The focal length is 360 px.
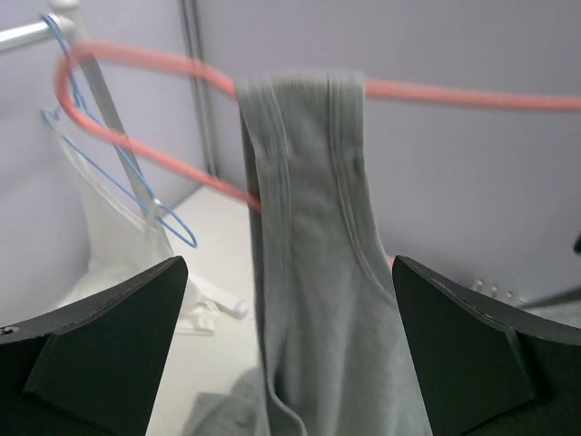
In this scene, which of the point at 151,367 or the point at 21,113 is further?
the point at 21,113

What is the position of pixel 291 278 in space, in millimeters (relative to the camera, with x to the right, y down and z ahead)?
(0, 29, 186)

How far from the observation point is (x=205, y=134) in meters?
0.93

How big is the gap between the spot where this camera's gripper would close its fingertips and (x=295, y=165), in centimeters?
4.3

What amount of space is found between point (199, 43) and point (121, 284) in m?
0.80

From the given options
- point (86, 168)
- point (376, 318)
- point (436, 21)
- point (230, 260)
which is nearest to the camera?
point (376, 318)

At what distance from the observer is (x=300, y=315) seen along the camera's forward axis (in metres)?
0.20

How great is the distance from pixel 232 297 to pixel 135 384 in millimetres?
610

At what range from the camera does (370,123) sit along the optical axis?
68.2 centimetres

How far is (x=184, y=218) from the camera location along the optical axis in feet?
2.90

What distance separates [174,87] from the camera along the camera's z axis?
799mm

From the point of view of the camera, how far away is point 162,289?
0.407ft

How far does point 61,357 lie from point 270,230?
10.9 cm

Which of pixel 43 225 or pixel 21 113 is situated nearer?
pixel 21 113

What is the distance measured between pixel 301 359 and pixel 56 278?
27.59 inches

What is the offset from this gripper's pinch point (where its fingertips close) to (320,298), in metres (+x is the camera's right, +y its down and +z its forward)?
(0.017, 0.023, 0.042)

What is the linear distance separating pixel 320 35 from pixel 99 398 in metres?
0.68

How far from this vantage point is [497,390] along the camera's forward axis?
7.4 cm

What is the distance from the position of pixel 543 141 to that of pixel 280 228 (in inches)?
22.12

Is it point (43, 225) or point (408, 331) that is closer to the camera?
point (408, 331)

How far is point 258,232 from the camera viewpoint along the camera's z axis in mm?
176

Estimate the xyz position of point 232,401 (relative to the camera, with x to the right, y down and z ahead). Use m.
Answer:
(-0.098, 0.291, 0.580)

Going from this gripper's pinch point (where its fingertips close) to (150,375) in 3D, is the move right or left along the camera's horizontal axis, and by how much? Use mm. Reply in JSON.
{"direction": "left", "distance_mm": 44}

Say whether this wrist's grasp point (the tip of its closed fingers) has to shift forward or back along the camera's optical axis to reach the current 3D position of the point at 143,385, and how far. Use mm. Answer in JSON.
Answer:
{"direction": "back", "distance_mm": 41}

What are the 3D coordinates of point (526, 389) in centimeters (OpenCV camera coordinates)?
(4.3, 3.1, 6.5)

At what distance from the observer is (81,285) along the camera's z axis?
28.46 inches

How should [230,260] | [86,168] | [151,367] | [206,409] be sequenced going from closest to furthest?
[151,367] → [206,409] → [86,168] → [230,260]
